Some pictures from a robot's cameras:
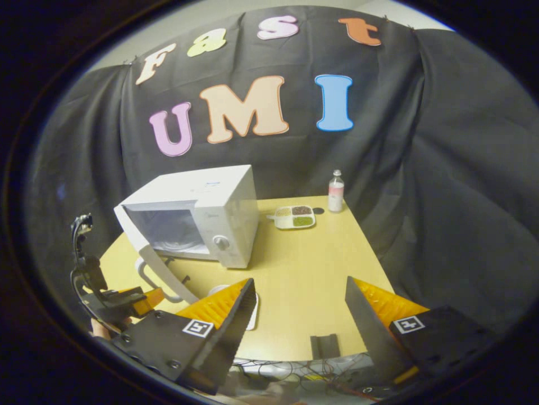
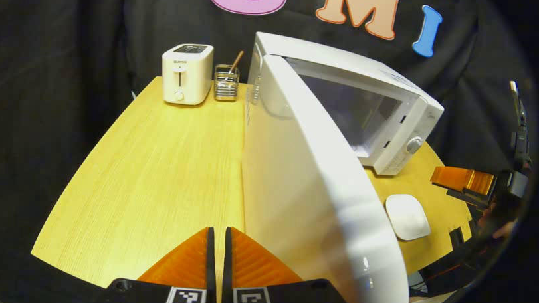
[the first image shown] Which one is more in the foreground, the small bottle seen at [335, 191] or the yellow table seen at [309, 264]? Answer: yellow table
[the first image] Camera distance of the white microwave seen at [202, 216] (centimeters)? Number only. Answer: 43.3
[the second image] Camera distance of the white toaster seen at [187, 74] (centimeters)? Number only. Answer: 49.3
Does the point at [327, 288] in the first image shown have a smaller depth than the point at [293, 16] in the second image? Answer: yes
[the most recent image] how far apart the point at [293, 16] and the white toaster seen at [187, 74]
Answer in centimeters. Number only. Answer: 44.3
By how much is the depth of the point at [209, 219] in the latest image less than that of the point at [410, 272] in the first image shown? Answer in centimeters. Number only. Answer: 35.8
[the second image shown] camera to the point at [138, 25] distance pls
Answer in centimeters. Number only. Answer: 55.0
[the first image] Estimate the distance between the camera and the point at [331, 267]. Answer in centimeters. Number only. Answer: 47.0
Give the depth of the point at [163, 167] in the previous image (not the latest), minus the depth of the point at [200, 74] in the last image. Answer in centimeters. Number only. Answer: 39.6
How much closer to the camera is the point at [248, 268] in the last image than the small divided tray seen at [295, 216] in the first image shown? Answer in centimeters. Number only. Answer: 63.5
